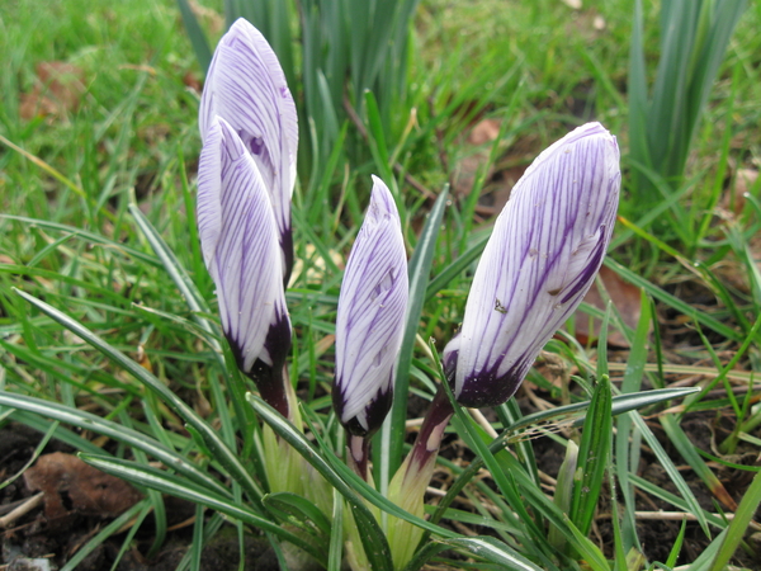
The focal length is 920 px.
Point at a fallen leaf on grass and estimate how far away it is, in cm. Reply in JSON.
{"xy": [78, 487], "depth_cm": 17.6}
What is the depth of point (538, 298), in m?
0.121
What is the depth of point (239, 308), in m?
0.133
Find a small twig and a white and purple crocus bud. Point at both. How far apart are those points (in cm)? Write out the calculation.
Small twig: at (677, 517), depth ≈ 16.5 cm
White and purple crocus bud: at (244, 259), depth ≈ 12.9 cm
Difference across the image ≈ 8.6 cm
Depth difference = 16.5 − 12.9 = 3.6 cm
Total distance = √(difference across the image² + depth difference²) = √(8.6² + 3.6²) = 9.3 cm
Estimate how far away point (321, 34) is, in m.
0.239
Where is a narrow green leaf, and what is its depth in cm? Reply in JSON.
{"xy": [160, 392], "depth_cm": 15.4}
